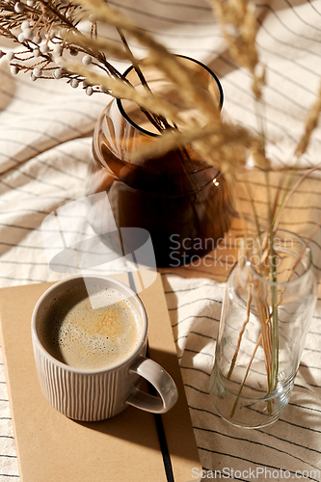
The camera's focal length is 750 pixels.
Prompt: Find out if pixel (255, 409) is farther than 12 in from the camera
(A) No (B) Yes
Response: (B)

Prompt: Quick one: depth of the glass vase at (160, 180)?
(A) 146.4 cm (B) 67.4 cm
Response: (B)

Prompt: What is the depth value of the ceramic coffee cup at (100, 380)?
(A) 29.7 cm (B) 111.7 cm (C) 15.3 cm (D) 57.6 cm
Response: (D)

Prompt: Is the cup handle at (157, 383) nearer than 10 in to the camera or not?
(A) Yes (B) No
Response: (B)

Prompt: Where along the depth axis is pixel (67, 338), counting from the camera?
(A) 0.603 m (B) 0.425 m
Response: (A)

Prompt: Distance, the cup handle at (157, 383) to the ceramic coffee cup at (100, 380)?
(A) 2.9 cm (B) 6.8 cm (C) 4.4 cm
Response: (C)

